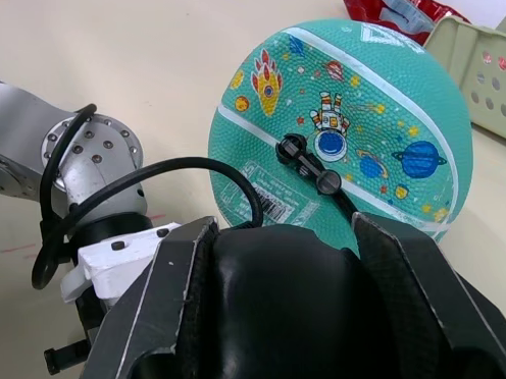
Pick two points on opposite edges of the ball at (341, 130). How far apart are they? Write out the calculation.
True size ~ 16.0 cm
Endpoints: (225, 90), (471, 176)
Size in pixels = sqrt((471 - 225)**2 + (176 - 90)**2) = 261 px
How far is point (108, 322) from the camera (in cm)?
6.3
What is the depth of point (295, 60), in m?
0.228
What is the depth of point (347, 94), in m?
0.216
